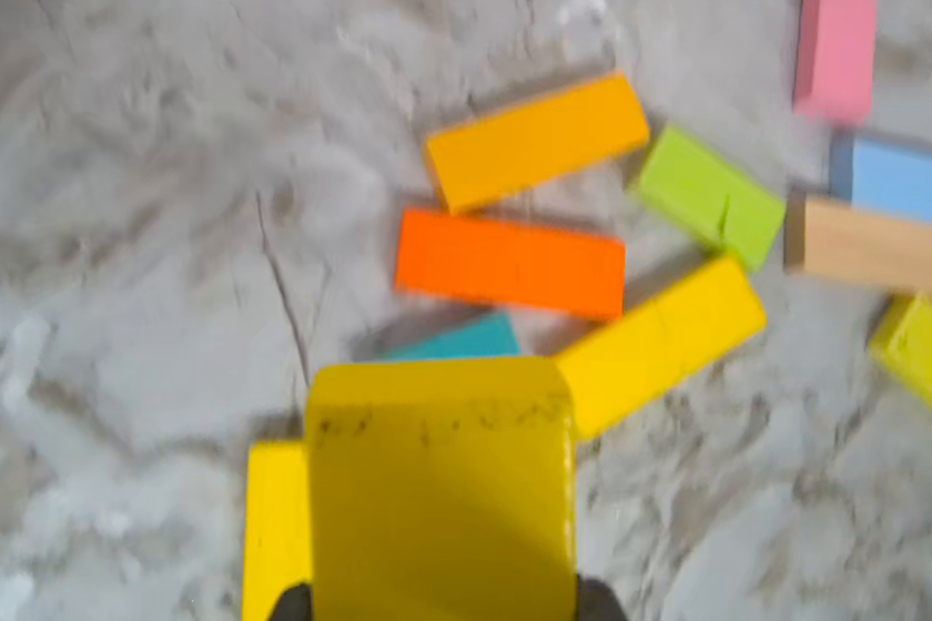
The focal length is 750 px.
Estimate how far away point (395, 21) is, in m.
0.321
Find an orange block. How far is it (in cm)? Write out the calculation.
Pixel: (457, 260)
Edges: (399, 248), (623, 281)
Size in pixels = √((623 − 399)² + (281 − 248)²) = 226 px
True size ≈ 8.9 cm
Depth = focal length × true size / size in pixels = 750 × 8.9 / 226 = 29.5 cm
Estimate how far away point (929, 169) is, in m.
0.334
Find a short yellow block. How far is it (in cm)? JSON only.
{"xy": [620, 365], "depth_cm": 28.9}
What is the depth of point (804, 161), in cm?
34.1
